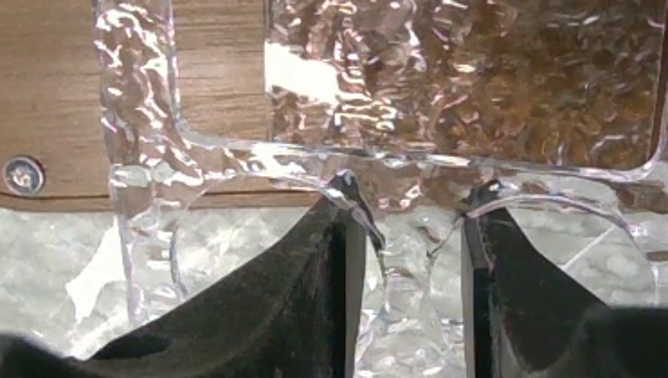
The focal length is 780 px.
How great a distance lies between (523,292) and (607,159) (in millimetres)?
41

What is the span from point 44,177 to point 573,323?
19.0 centimetres

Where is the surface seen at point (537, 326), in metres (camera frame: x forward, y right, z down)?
(0.076, 0.020, 0.013)

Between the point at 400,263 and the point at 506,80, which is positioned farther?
the point at 400,263

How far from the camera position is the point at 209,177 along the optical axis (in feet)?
0.445

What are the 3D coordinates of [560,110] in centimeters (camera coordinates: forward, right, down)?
(11.6, 3.5, -1.2)

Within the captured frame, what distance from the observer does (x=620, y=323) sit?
3.4 centimetres

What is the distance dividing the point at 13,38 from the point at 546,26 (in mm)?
159

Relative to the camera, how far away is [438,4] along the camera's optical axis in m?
0.113

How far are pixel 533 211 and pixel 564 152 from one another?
0.012 metres

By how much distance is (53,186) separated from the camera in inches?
9.23

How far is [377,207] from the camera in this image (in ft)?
0.437

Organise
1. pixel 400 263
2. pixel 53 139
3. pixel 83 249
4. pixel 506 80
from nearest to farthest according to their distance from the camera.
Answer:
1. pixel 506 80
2. pixel 400 263
3. pixel 53 139
4. pixel 83 249

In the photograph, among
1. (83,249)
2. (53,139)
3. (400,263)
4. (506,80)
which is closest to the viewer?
(506,80)

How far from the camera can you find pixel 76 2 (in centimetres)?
21.1

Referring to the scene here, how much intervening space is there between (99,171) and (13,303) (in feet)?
0.277

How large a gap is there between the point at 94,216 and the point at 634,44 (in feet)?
0.666

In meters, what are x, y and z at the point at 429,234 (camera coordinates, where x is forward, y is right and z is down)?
(0.134, 0.016, 0.008)

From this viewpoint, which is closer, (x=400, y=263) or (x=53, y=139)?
(x=400, y=263)

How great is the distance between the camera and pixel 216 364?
2.36 inches

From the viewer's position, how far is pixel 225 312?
0.086 meters

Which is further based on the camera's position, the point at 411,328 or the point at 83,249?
the point at 83,249

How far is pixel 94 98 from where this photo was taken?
8.71 inches
